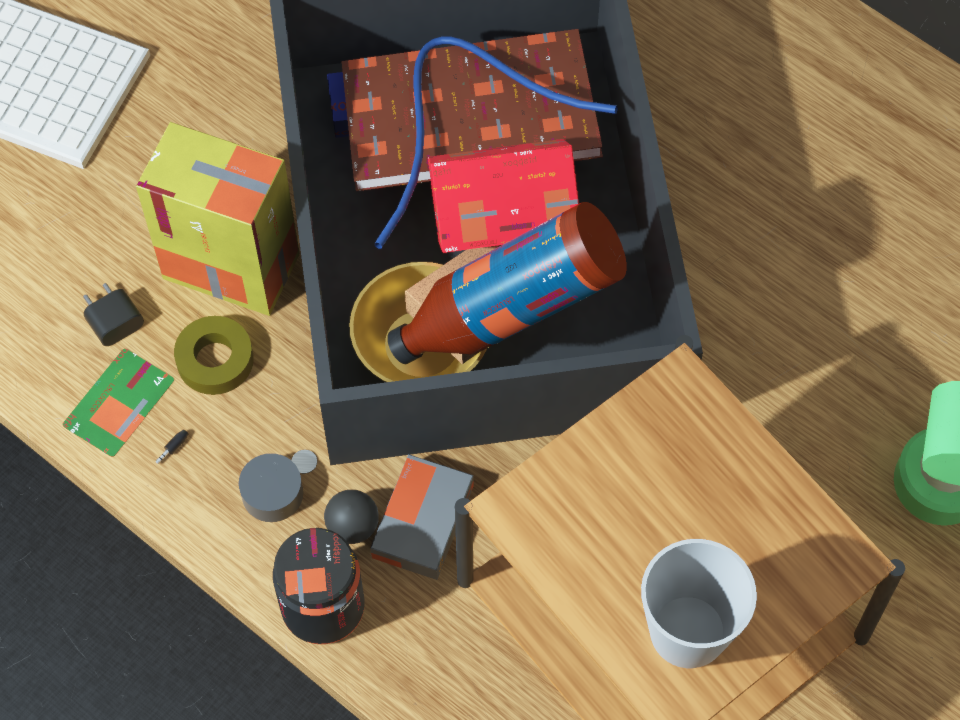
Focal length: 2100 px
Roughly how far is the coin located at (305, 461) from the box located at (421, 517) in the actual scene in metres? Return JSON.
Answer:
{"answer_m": 0.11}
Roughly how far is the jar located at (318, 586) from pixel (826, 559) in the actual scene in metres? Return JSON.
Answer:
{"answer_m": 0.38}
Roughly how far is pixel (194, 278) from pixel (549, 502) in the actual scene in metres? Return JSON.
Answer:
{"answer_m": 0.41}
